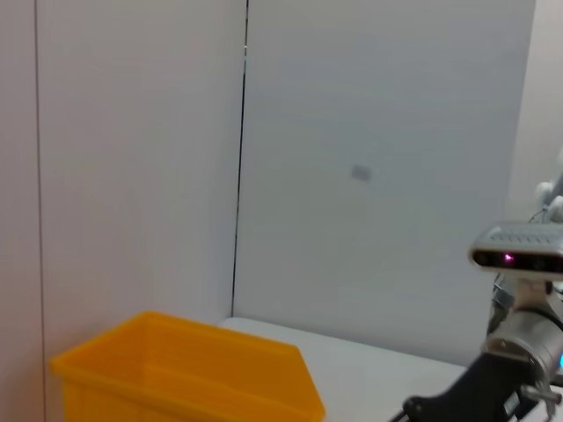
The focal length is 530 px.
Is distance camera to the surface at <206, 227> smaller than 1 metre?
yes
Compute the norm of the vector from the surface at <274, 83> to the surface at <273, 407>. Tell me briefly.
Best guess: 0.493 metres.
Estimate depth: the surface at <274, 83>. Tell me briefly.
Approximately 0.831 metres.
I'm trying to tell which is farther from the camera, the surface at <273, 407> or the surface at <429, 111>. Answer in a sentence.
The surface at <429, 111> is further.
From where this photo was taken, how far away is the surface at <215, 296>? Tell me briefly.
Around 0.856 metres.
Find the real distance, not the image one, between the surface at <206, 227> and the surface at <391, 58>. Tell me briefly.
roughly 0.362 metres
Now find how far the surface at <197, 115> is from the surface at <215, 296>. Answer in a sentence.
The distance is about 0.294 metres.
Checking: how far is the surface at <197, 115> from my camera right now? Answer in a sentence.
I'd say 0.736 metres.
